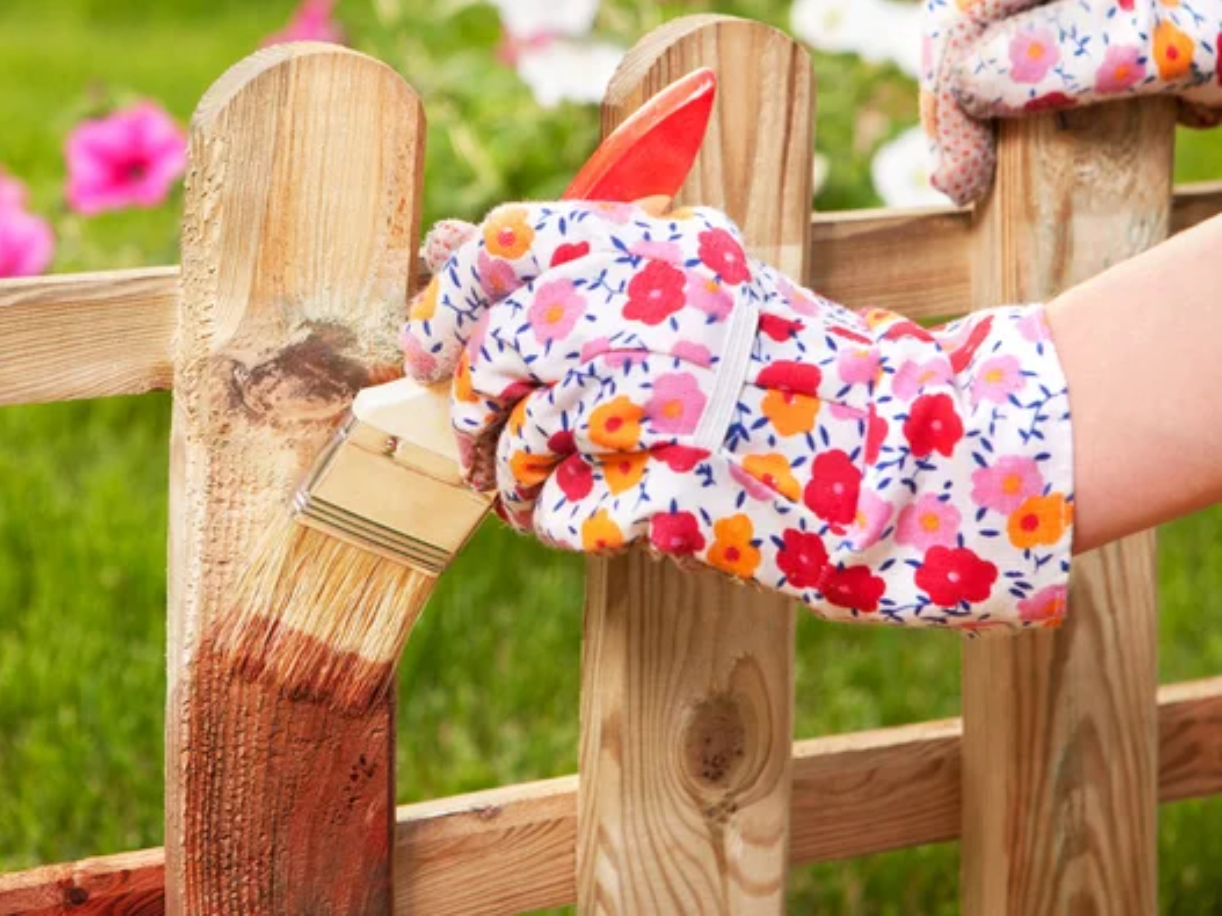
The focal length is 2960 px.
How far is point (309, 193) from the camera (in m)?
0.83
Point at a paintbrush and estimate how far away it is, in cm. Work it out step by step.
Position in the image: (409, 483)
Endpoints: (265, 678), (701, 70)
Apparent span = sqrt((701 - 265)^2 + (678 - 70)^2) = 748 px
Real span ≈ 21.2 cm
Depth = focal length * real span / apparent span = 2960 * 21.2 / 748 = 83.9 cm
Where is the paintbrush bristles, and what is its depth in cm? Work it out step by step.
Position in the image: (321, 618)
Endpoints: (219, 618), (416, 618)
Apparent span = 416 - 219 = 197 px
Real span ≈ 5.7 cm
Depth = focal length * real span / apparent span = 2960 * 5.7 / 197 = 85.6 cm
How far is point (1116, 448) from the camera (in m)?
0.78
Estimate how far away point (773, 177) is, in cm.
91.5
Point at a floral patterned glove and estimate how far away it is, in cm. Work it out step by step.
Position in the image: (752, 416)
Endpoints: (413, 304), (1067, 527)
Apparent span = sqrt((1067 - 413)^2 + (527 - 304)^2) = 691 px
Real span ≈ 18.1 cm
Depth = focal length * real span / apparent span = 2960 * 18.1 / 691 = 77.5 cm
